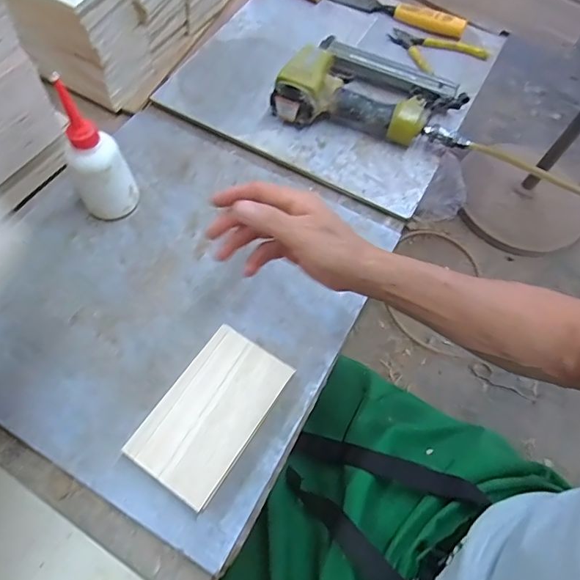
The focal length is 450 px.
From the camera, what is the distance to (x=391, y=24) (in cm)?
70.4

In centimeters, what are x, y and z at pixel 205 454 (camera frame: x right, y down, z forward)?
(-7.6, 14.8, 41.7)

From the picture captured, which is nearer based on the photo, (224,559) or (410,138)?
(224,559)

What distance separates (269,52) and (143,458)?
59.6 cm

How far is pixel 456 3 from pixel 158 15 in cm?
48.7

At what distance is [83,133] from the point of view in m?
0.446

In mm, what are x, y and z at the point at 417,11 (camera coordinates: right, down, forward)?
(203, -443, 699)

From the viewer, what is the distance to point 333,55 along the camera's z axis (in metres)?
0.626

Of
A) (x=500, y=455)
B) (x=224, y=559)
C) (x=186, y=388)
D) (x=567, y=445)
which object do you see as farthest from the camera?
(x=567, y=445)

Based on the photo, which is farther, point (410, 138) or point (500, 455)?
point (410, 138)

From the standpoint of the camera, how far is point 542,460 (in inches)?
43.94

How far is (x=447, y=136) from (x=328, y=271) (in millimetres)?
320

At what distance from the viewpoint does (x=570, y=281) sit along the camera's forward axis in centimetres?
132.4

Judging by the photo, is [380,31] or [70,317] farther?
[380,31]

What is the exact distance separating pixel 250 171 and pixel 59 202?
9.34 inches

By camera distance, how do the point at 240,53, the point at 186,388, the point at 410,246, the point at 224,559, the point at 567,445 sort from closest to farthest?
the point at 224,559
the point at 186,388
the point at 240,53
the point at 567,445
the point at 410,246

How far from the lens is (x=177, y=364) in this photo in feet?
1.540

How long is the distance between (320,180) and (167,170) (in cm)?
19.8

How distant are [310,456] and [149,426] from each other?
0.230 meters

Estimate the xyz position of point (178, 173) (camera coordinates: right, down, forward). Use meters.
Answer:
(-0.144, -0.151, 0.579)

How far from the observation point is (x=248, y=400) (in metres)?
0.444

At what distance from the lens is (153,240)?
53.1cm

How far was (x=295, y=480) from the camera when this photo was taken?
0.583 meters
